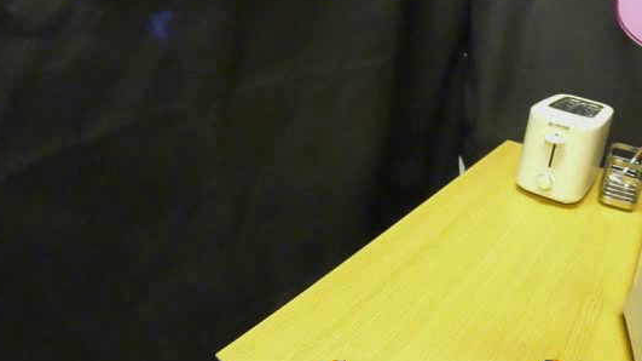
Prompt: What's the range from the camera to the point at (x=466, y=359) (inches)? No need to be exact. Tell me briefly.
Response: 12in or so.

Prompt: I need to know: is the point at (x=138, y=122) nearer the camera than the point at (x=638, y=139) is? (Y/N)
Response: Y.

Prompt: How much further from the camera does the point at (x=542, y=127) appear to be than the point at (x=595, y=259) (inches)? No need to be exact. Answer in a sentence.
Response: The point at (x=542, y=127) is 4in farther back.

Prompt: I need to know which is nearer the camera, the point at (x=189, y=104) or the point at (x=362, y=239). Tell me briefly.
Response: The point at (x=189, y=104), by the look of it.

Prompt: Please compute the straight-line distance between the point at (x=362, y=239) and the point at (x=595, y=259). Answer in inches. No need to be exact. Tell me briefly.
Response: Just about 15in.

